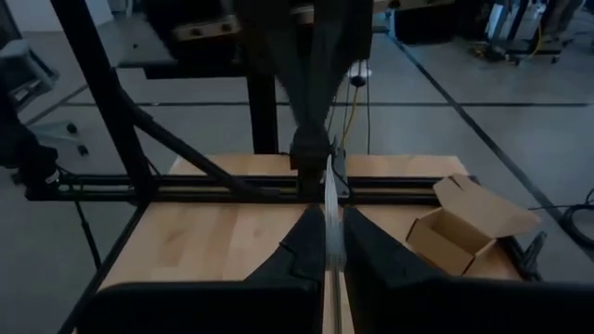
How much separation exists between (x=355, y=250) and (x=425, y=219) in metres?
0.51

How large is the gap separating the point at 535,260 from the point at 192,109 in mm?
2485

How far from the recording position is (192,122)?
235.3 centimetres

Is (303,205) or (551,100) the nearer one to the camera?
(303,205)

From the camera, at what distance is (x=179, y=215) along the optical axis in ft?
2.07

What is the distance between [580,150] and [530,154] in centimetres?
36.7

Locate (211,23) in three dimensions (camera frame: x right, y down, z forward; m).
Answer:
(-0.054, -0.089, 0.184)

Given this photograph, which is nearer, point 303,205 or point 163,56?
point 303,205

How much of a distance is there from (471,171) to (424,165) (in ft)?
4.61

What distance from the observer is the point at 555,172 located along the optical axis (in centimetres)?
190.6

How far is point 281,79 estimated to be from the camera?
149 millimetres

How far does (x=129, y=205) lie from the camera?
0.68 meters

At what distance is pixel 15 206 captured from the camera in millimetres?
1648

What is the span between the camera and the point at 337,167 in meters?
0.71

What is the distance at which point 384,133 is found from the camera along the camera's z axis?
2300 millimetres

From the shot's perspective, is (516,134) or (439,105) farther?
(439,105)

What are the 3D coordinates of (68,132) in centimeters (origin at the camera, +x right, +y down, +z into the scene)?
(-168.4, -26.5, 217.1)

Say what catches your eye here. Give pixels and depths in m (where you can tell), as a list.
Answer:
- small cardboard box (469, 223): 0.545 m
- thin clear strip (331, 223)
